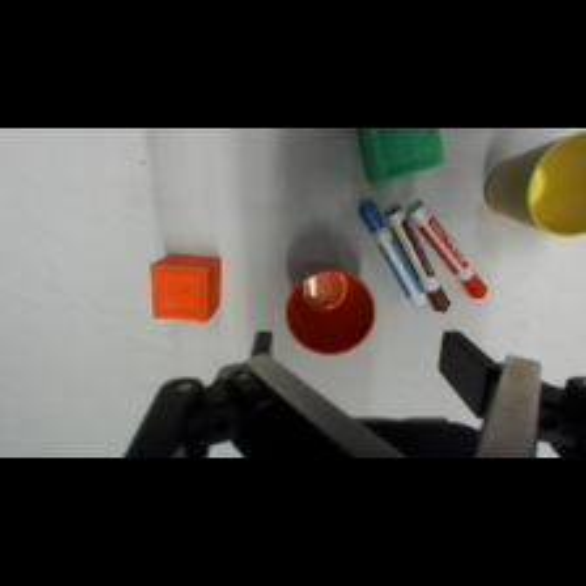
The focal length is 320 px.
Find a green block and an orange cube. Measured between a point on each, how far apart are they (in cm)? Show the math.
Green block: at (388, 153), depth ≈ 26.5 cm
Orange cube: at (184, 289), depth ≈ 30.6 cm
Gap across the image ≈ 21.7 cm
Depth gap = 30.6 − 26.5 = 4.1 cm
Straight-line distance = √(gap across the image² + depth gap²) = √(21.7² + 4.1²) = 22.1 cm
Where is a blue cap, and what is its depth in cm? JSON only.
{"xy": [370, 215], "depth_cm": 31.5}
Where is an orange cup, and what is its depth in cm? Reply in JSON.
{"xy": [328, 315], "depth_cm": 35.2}
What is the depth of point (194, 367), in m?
0.387
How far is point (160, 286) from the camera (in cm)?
30.4
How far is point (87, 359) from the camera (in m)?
0.387
